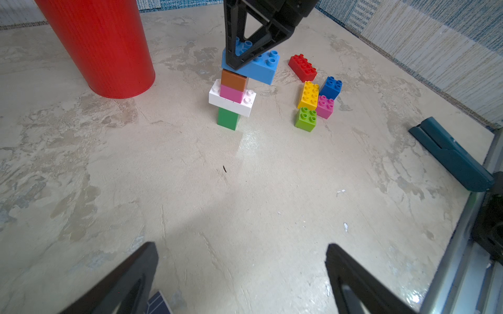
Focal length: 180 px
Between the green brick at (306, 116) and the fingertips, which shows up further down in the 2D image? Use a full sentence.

In the 2D image, the fingertips appear further down.

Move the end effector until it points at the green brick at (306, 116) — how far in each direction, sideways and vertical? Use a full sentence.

Depth aside, aligning with the green brick at (306, 116) needs a move of 0.111 m to the right and 0.001 m up.

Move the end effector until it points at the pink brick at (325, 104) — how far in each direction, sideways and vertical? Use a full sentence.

Depth aside, aligning with the pink brick at (325, 104) needs a move of 0.160 m to the right and 0.011 m up.

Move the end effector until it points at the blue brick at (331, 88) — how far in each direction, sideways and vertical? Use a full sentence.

Depth aside, aligning with the blue brick at (331, 88) needs a move of 0.173 m to the right and 0.036 m up.

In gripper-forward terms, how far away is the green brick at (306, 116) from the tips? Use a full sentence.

The axial distance from the jaws to the green brick at (306, 116) is 0.246 m.

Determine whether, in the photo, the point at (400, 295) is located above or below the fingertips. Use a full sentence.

The point at (400, 295) appears below the fingertips in the photo.

